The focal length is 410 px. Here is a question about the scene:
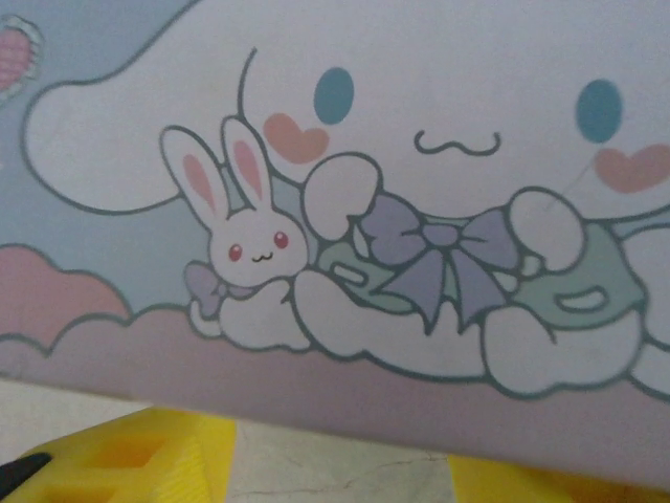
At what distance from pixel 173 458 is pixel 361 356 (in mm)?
34

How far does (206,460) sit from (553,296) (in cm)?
6.5

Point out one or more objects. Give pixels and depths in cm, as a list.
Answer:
- tin [126,262]: 5.9 cm

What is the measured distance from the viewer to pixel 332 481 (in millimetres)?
125

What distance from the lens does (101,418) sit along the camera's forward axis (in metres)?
0.14

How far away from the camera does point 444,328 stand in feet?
0.18

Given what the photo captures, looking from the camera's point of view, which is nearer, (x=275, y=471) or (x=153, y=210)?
(x=153, y=210)

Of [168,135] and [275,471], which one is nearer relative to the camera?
[168,135]

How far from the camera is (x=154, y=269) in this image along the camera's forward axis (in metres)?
0.06

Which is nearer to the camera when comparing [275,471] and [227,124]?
[227,124]

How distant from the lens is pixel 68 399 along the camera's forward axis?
14.0 cm

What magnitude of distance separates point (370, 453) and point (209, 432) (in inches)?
2.52

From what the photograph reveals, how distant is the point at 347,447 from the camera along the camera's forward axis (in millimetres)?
126

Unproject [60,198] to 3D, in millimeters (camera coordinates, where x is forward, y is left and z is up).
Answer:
(60, 40, 8)

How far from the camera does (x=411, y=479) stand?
122 millimetres

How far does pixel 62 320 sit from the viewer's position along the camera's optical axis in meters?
0.06

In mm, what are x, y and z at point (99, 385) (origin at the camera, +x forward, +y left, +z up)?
(60, 34, -20)
